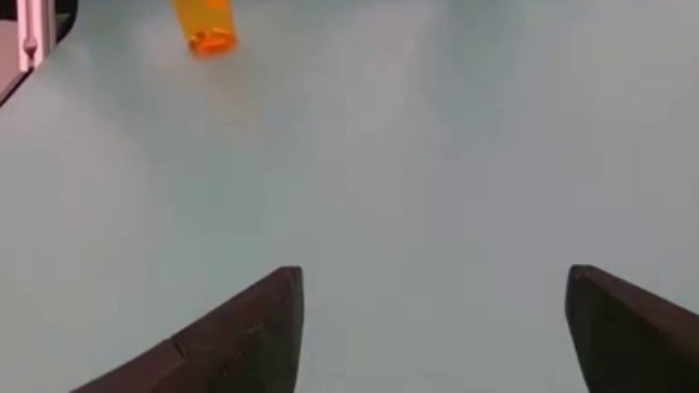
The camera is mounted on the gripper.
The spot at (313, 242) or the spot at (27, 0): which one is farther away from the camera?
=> Farther: the spot at (27, 0)
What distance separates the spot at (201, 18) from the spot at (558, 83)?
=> roughly 25.7 centimetres
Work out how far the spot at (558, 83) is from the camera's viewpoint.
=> The depth is 36.4 centimetres.
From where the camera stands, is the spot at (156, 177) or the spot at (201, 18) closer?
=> The spot at (156, 177), it seems.
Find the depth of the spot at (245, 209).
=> Depth: 30.4 centimetres.
